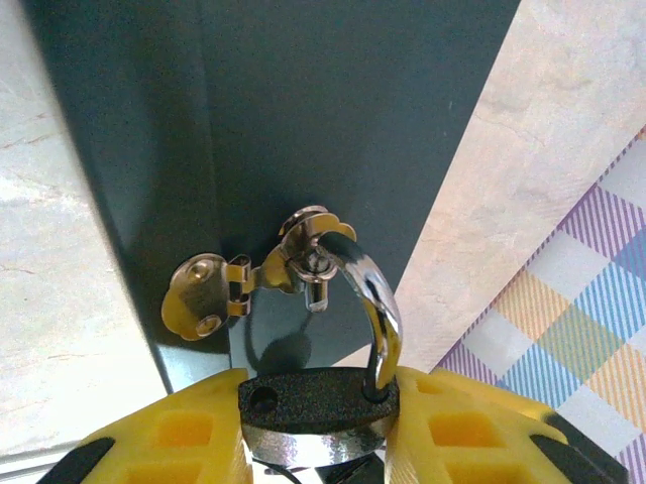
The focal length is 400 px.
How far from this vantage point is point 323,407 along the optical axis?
0.077 m

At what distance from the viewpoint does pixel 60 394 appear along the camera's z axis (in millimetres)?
255

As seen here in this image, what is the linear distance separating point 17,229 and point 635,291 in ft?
2.449

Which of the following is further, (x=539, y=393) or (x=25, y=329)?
(x=539, y=393)

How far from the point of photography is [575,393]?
0.619 m

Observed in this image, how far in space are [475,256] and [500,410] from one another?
46.0 cm

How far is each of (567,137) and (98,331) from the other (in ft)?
1.621

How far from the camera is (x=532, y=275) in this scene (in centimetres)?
68.5

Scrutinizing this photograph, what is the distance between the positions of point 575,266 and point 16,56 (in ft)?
2.433

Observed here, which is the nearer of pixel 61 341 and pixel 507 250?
pixel 61 341

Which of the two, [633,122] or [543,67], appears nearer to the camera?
[543,67]

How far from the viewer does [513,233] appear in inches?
20.59

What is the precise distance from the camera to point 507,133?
1.200 feet

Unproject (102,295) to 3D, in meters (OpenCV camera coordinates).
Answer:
(-0.124, 0.030, 0.228)

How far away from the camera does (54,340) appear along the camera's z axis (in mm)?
227

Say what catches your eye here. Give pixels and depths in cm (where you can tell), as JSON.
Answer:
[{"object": "dark rectangular tin", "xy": [303, 121]}, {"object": "small silvery hasp", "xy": [206, 296]}, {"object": "small dark padlock", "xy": [319, 395]}, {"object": "pale table", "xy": [565, 150], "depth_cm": 46.1}]

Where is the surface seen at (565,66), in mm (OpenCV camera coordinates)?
(223, -159, 352)

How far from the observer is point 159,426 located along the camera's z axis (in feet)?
0.233
